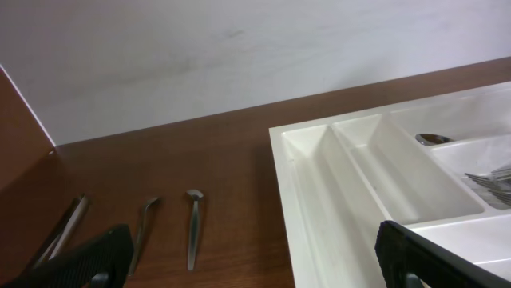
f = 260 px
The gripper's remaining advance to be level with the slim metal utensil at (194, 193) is 24.8 cm.
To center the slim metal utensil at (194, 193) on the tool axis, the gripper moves 9.3 cm to the left and 16.5 cm down.
